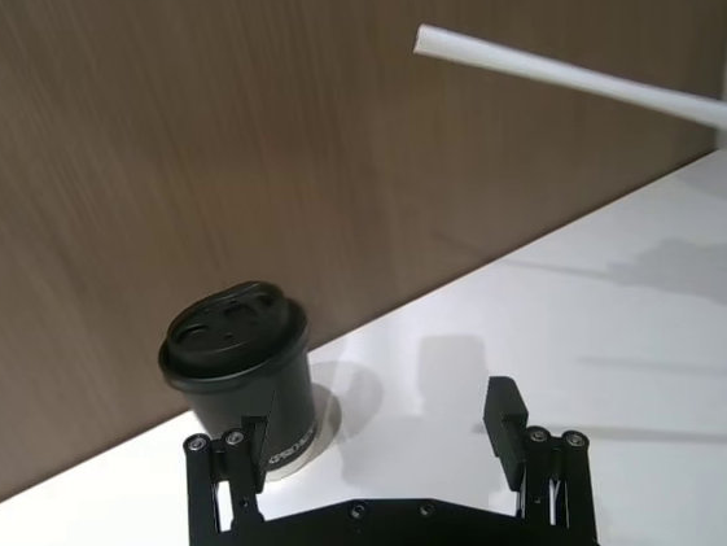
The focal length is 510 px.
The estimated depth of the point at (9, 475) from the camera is 13.5 in.
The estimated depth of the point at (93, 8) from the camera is 11.2 in.
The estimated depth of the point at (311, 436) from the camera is 12.1 in.
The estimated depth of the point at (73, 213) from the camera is 12.2 in.
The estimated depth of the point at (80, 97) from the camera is 11.6 in.
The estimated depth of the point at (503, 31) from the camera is 16.4 in.
